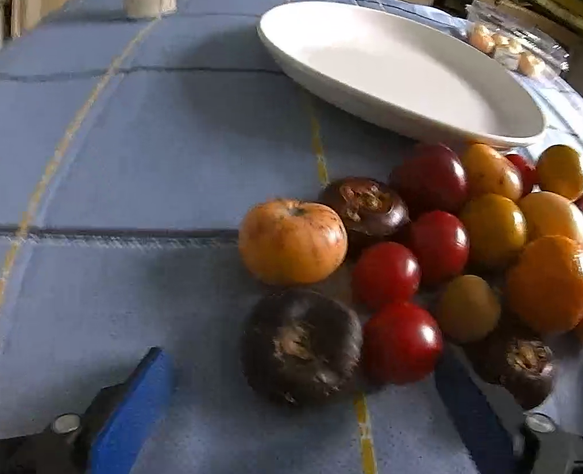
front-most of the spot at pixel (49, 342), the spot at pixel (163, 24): the spot at pixel (49, 342)
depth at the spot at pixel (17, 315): 0.113 metres
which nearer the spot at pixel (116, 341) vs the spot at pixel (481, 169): the spot at pixel (116, 341)
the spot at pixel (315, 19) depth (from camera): 0.303 metres
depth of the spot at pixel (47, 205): 0.150 metres
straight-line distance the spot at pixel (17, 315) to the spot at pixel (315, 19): 0.341 metres
